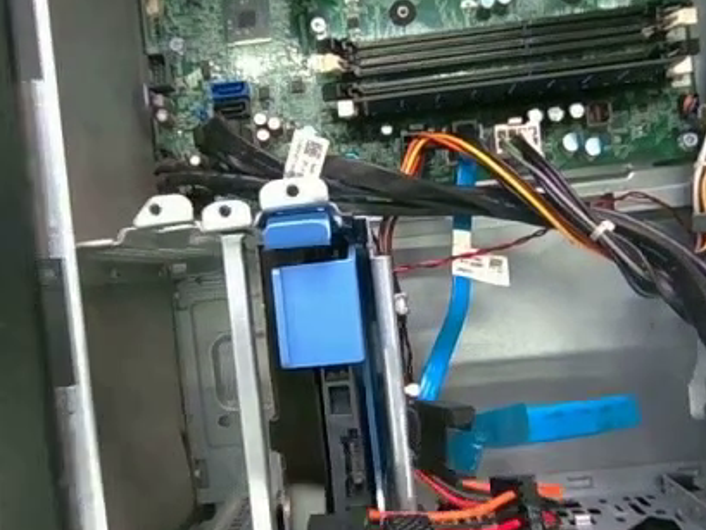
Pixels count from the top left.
Q1. distance from camera to the surface at (14, 21)?
A1. 165mm

Q2. what is distance of the surface at (40, 472) to the camera
A2. 159mm

Q3. How far into the scene is the surface at (361, 292), counting from the camera?
A3. 179mm

